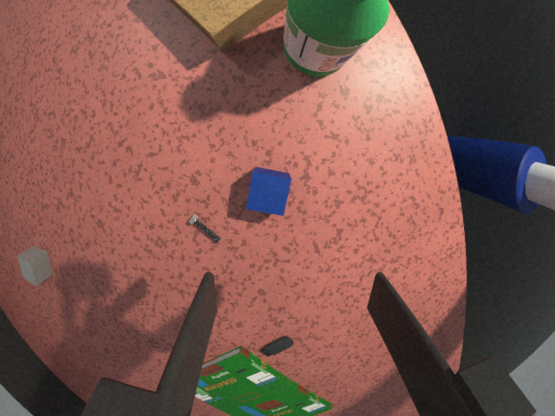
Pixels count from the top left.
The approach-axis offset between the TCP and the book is 0.119m.
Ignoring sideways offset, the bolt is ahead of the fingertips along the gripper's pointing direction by 0.123m.
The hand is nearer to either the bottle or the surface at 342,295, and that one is the bottle.
